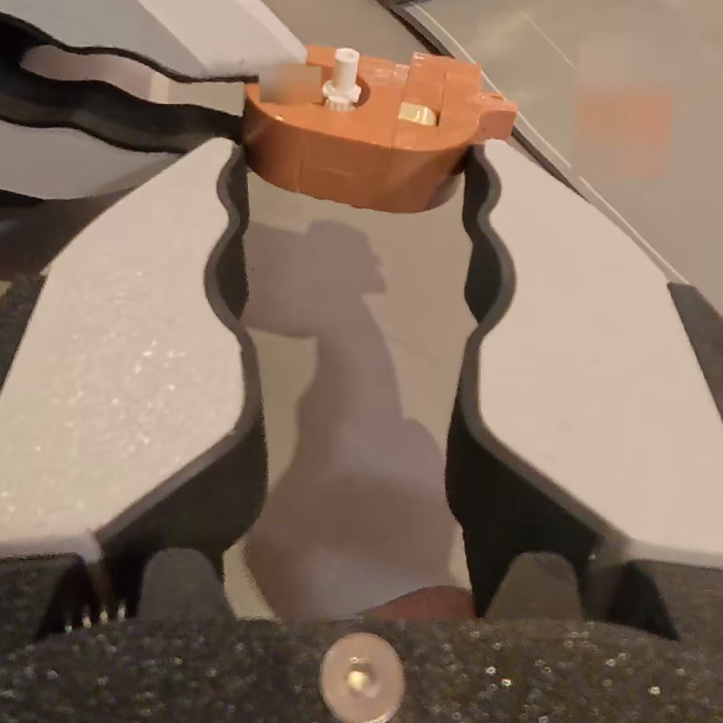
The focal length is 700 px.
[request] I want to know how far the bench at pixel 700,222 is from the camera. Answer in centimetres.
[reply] 24.3 centimetres
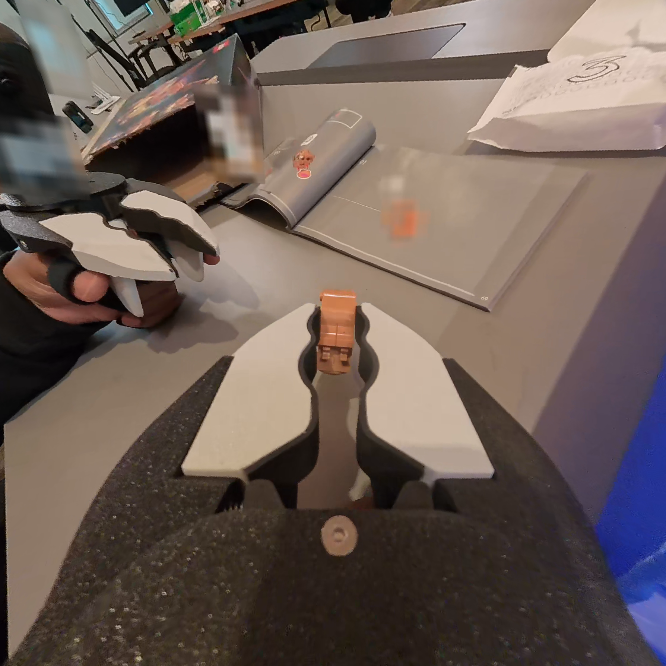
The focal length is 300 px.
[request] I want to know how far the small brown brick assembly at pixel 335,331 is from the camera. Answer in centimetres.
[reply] 13.7 centimetres
